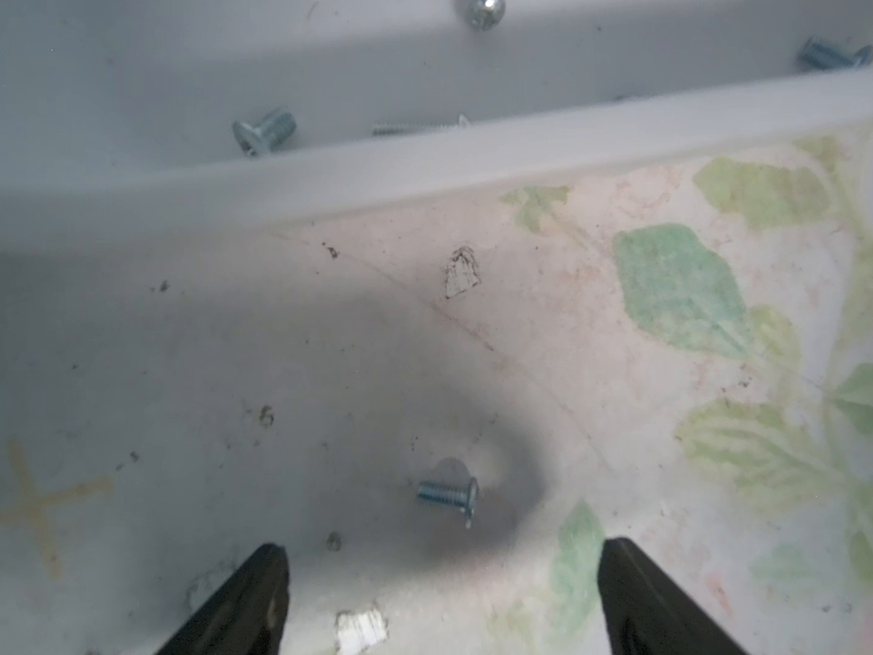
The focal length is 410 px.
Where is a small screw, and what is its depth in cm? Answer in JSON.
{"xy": [260, 137], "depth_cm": 9.7}
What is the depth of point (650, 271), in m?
0.117
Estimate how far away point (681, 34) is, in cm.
11.3
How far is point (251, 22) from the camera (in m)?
0.097
